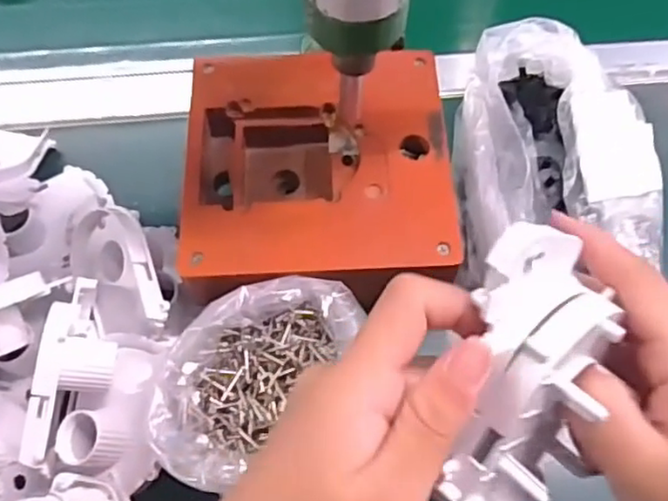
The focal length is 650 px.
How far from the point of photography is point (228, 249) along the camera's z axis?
1.158ft

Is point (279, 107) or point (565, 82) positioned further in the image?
point (565, 82)

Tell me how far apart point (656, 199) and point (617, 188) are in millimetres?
26

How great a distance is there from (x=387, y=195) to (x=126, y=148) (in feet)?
0.775

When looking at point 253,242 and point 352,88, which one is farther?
point 253,242

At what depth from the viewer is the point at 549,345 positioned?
196 millimetres

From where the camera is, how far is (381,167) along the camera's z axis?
14.58 inches

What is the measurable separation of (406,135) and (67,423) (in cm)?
24.1

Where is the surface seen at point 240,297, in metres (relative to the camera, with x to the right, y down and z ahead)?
(-0.047, 0.024, 0.327)

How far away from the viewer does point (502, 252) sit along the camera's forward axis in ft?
0.647

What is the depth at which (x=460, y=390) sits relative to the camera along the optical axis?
0.189m

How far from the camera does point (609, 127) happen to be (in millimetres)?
430

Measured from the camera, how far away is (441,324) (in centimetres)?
20.2

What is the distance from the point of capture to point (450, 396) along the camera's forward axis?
0.188 m

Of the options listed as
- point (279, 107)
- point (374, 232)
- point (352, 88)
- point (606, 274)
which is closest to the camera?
point (606, 274)

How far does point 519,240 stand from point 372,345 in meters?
0.055

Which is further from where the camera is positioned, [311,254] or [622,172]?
[622,172]

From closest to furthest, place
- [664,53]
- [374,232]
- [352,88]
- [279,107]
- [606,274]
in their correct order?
[606,274] → [352,88] → [374,232] → [279,107] → [664,53]

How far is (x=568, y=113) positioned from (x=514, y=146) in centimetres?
6.9

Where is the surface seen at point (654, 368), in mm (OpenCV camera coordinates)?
(104, 38, 207)

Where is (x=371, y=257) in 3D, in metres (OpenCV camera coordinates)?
(0.021, 0.004, 0.354)

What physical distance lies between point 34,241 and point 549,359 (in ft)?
1.098

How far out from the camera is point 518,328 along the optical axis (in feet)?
0.658
